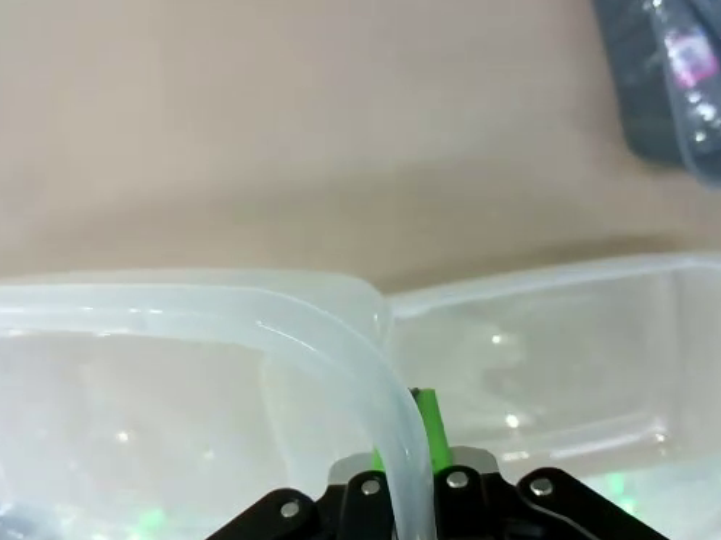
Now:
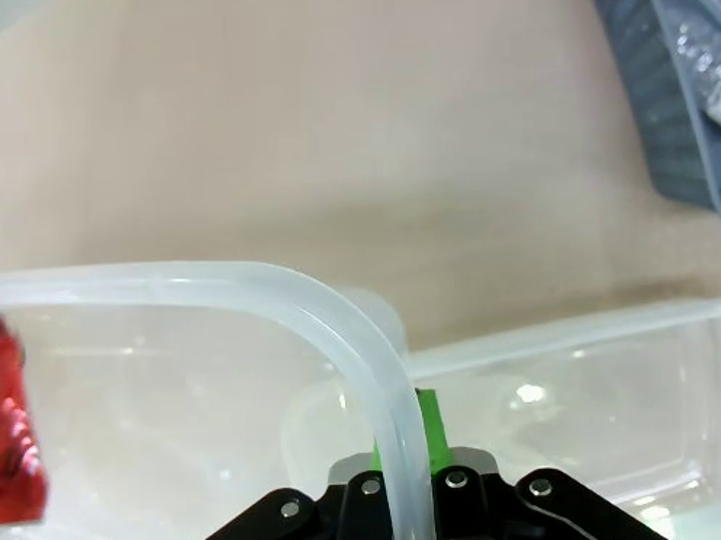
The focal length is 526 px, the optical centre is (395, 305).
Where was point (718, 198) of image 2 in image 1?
[688, 154]
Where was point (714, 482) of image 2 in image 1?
[678, 436]
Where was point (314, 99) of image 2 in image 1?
[303, 46]
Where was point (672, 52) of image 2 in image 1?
[651, 18]
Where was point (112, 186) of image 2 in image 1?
[99, 126]
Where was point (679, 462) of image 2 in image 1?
[644, 413]
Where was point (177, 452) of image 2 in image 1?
[154, 390]
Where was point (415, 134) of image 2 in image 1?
[400, 83]
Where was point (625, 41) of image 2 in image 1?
[608, 7]
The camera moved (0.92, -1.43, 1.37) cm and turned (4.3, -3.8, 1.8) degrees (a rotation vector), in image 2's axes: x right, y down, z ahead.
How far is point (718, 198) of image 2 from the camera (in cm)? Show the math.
Match in image 1: (688, 154)
Lens distortion: too large to triangulate
Depth by eye ≈ 22.4 cm
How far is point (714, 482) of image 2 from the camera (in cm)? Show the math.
Match in image 1: (678, 436)
Lens distortion: too large to triangulate
Depth by eye ≈ 37.7 cm
